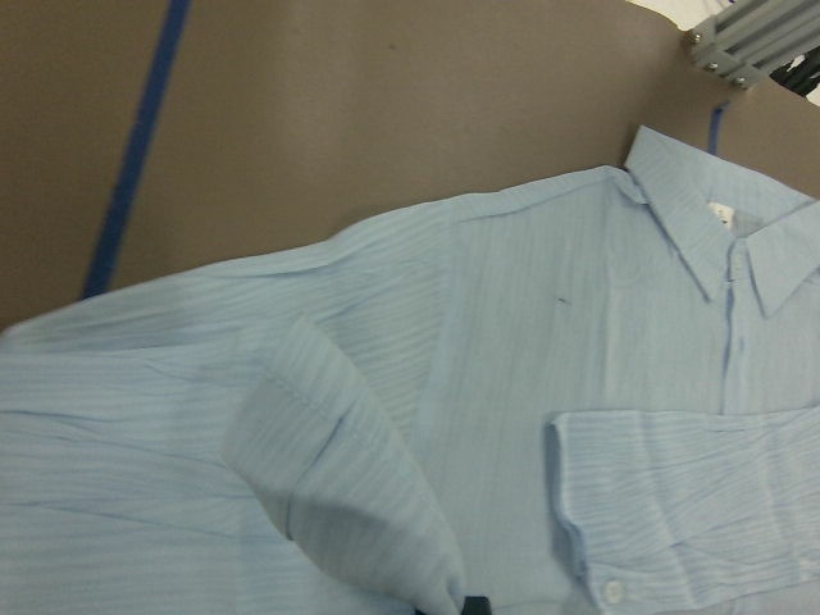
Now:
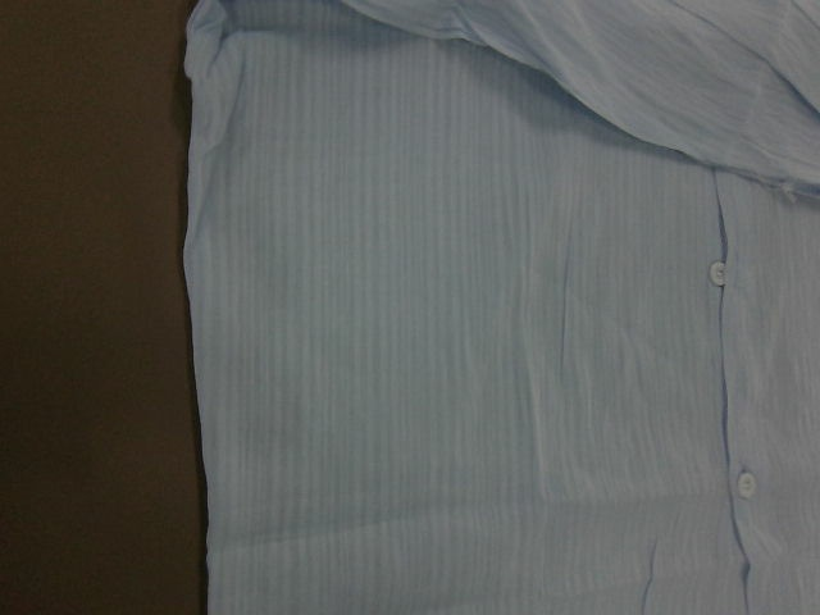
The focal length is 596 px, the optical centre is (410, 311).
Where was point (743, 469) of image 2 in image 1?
out of view
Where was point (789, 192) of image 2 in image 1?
out of view
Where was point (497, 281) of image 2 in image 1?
out of view
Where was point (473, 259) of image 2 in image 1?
out of view
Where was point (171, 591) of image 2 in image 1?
out of view
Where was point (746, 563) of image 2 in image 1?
out of view
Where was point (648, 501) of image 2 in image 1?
out of view
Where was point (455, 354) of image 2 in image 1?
out of view
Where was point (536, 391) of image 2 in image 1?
out of view
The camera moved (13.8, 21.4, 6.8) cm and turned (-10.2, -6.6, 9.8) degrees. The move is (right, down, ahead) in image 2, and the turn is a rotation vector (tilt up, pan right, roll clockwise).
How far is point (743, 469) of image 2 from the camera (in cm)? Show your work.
Match in image 1: out of view, so can't triangulate
Depth ≈ 31.9 cm
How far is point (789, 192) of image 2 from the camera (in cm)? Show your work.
Match in image 1: out of view, so can't triangulate
Depth ≈ 33.5 cm
